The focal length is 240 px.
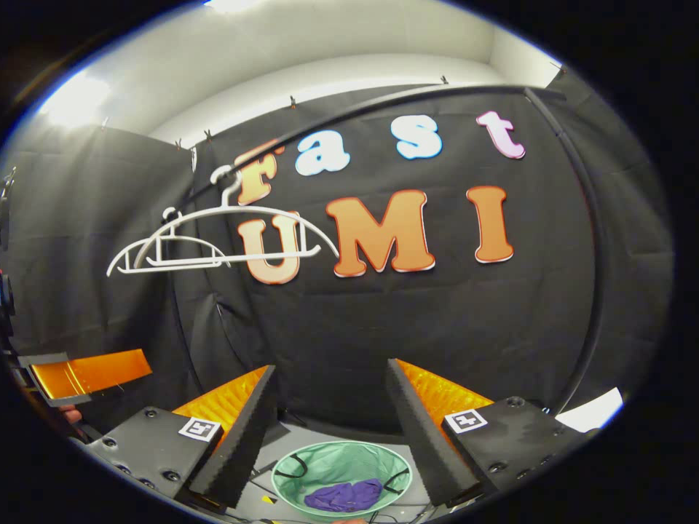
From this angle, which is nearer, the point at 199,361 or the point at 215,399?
the point at 215,399

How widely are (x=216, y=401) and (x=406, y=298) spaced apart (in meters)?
0.83

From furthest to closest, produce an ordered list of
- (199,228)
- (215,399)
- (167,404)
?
1. (199,228)
2. (167,404)
3. (215,399)

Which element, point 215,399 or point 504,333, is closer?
point 215,399

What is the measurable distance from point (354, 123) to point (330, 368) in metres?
1.25

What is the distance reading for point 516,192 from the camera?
28.37 inches

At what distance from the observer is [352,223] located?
897 millimetres

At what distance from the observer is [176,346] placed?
0.80m

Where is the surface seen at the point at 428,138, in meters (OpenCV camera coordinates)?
(0.336, -0.567, 0.794)

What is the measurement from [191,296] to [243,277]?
300 mm

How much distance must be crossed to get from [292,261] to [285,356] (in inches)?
21.25

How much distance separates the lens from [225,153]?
3.423ft

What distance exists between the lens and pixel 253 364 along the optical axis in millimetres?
1105

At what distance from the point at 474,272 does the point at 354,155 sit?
705 millimetres

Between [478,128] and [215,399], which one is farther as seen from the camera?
[478,128]

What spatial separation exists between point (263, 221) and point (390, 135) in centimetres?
71.5

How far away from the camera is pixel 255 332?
1.09m

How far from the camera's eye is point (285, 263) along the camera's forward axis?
0.99m

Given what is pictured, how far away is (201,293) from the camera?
1.02m

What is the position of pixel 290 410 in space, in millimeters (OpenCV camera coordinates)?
(-310, 972, 1058)

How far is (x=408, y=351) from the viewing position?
2.803 feet

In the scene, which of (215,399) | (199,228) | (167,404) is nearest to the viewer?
(215,399)

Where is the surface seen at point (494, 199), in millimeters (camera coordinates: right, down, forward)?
(563, -274, 748)
